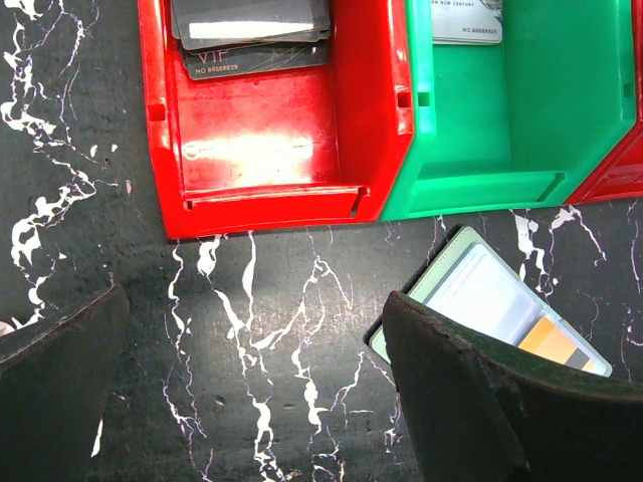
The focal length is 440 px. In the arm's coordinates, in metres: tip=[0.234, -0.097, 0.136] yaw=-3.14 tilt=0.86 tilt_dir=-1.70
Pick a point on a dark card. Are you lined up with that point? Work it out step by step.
Dark card: at (264, 57)
Going straight down, the gripper lands at: (223, 268)
Offset right in the picture ≈ 0.023 m
Offset up in the picture ≈ 0.126 m
Picture right, in the arm's axes = (cos(yaw), sin(yaw)) = (cos(-3.14), sin(-3.14)) = (-1.000, -0.002)
Picture up, in the arm's axes = (-sin(yaw), cos(yaw)) = (0.002, -1.000)
Move = offset right × picture right + offset up × picture up = 0.023 × (-1.000, -0.002) + 0.126 × (0.002, -1.000) = (-0.023, -0.126) m
Goal = tip + move = (0.234, -0.097) + (-0.023, -0.126) = (0.211, -0.223) m
Distance to move = √((-0.023)² + (-0.126)²) = 0.128 m
Lined up (within 0.02 m)? 0.128 ≥ 0.02, so no
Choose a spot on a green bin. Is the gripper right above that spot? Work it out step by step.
Green bin: at (524, 100)
Going straight down, the gripper lands at: (223, 268)
Offset right in the picture ≈ 0.190 m
Offset up in the picture ≈ 0.107 m
Picture right, in the arm's axes = (cos(yaw), sin(yaw)) = (cos(-3.14), sin(-3.14)) = (-1.000, -0.002)
Picture up, in the arm's axes = (-sin(yaw), cos(yaw)) = (0.002, -1.000)
Move = offset right × picture right + offset up × picture up = 0.190 × (-1.000, -0.002) + 0.107 × (0.002, -1.000) = (-0.190, -0.107) m
Goal = tip + move = (0.234, -0.097) + (-0.190, -0.107) = (0.044, -0.204) m
Distance to move = √((-0.190)² + (-0.107)²) = 0.218 m
Lined up (within 0.02 m)? 0.218 ≥ 0.02, so no
